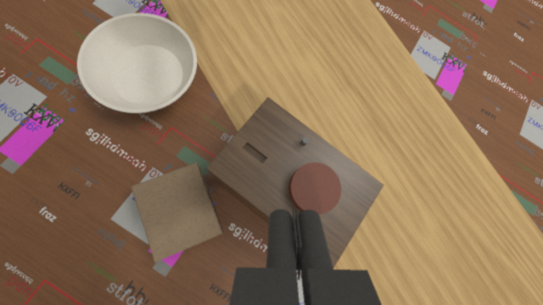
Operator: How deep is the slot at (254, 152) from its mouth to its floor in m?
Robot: 0.005 meters
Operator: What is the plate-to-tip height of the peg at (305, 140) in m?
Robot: 0.008 meters
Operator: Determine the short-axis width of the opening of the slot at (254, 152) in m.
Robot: 0.006 meters
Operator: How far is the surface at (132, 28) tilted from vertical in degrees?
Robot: 31°
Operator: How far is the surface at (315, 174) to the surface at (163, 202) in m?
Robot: 0.123 meters
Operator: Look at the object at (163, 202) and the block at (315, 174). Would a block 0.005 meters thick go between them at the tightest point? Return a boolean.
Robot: True
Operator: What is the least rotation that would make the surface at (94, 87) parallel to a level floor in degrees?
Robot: 62°
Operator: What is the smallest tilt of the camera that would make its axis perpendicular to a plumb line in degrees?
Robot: 74°
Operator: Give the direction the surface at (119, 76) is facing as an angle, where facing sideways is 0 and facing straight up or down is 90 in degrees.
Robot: 90°
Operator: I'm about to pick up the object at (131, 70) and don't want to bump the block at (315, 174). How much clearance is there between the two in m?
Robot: 0.067 meters
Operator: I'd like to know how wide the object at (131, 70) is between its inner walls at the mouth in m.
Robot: 0.093 meters
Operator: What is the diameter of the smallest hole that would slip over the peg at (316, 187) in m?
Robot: 0.035 meters
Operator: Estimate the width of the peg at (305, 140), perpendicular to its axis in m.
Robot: 0.005 meters
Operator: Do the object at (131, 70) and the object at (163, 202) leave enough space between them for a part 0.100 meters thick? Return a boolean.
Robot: False
